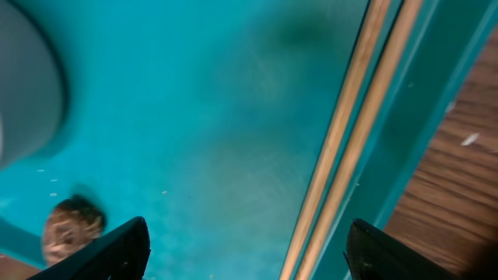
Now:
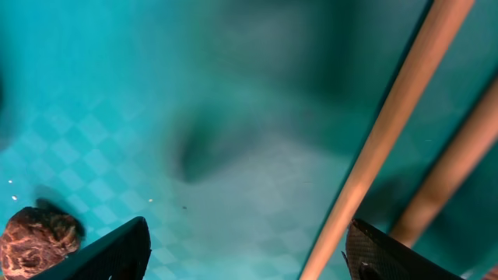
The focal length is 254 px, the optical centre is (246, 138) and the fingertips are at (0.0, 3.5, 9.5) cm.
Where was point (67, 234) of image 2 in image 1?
[94, 222]
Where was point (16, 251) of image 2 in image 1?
[58, 231]
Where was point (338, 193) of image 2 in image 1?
[308, 185]
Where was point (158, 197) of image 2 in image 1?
[170, 189]
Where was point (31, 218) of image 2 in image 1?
[69, 208]
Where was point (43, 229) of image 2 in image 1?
[79, 215]
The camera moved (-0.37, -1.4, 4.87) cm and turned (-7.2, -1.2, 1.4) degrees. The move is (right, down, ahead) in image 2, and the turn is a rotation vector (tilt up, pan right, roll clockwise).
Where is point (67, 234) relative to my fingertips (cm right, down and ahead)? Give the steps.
In image 1: (94, 222)
Lens distortion: small
With the camera's turn undone = (94, 222) rotated by (7.2, 1.2, -1.4) degrees = (108, 190)
Disparity in y = 190 − 234 = -44 px
Pixels from centre = 190 − 138 = 52 px
Depth = (focal length × move down − pixels from centre × move ahead) ÷ disparity = (254 × (-1.4) − 52 × 4.87) ÷ (-44) = (-355.6 − 253.24) ÷ (-44) = -608.84 ÷ (-44) = 13.8 cm
Right of the camera ≈ -9.9 cm
Down from the camera ≈ 5.3 cm
From the fingertips = (right, down, depth) − fingertips = (-9.9, 5.3, 13.8) − (0.0, 3.5, 9.5) = (-9.9, 1.8, 4.3) cm
If I closed now, would that point be between the fingertips? no
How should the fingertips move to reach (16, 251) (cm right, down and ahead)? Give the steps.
In image 1: (58, 231)
Lens distortion: small
With the camera's turn undone = (58, 231) rotated by (7.2, 1.2, -1.4) degrees = (75, 199)
Disparity in x = 75 − 16 = 59 px
Pixels from centre = 75 − 246 = -171 px
Depth = (focal length × move right − pixels from centre × move ahead) ÷ disparity = (254 × (-0.37) − (-171) × 4.87) ÷ 59 = (-93.98 − (-832.77)) ÷ 59 = 738.79 ÷ 59 = 12.5 cm
Right of the camera ≈ -11.5 cm
Down from the camera ≈ 5.6 cm
From the fingertips = (right, down, depth) − fingertips = (-11.5, 5.6, 12.5) − (0.0, 3.5, 9.5) = (-11.5, 2.1, 3.0) cm
If I closed now, would that point be between the fingertips? no
